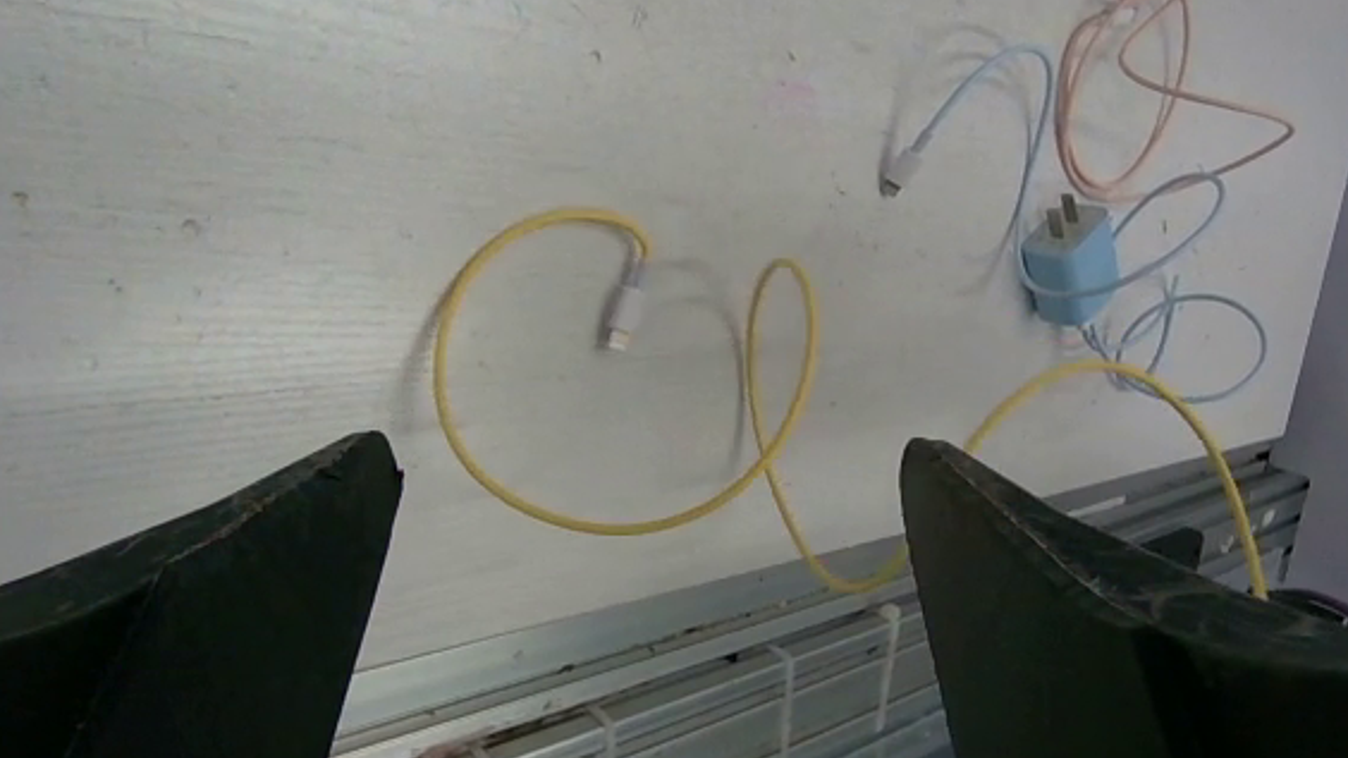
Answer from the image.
Checking: how far is the light blue plug from my camera right now? About 430 millimeters
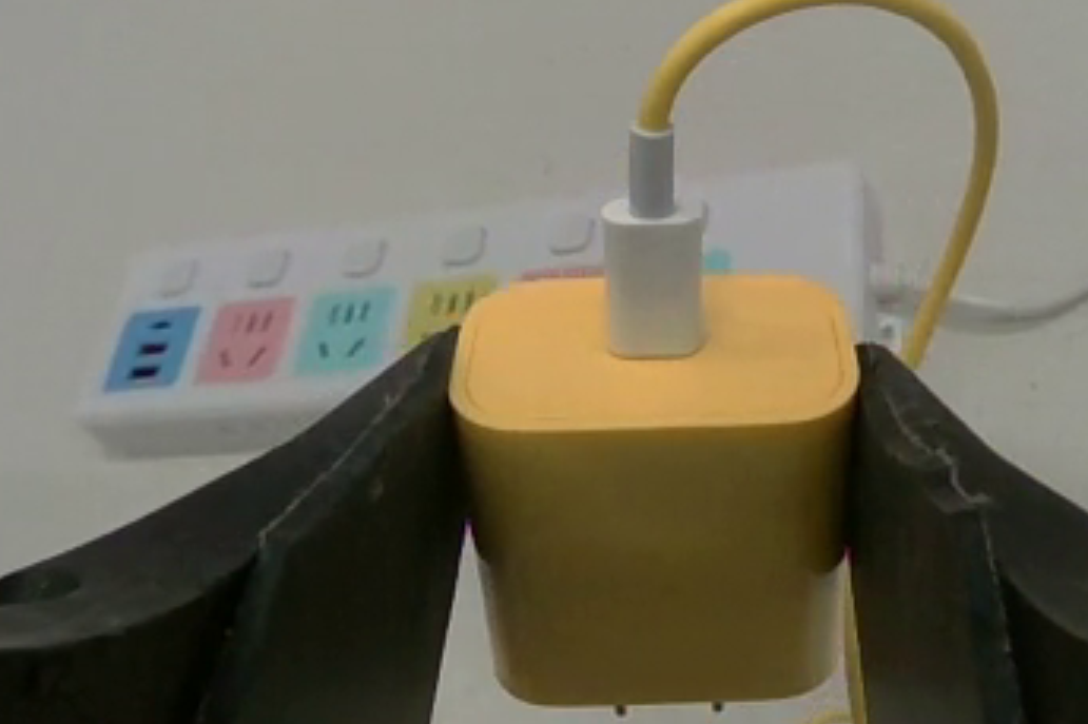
Checking: how far is the yellow plug seen at (659, 501) from my camera right now? About 126 millimeters
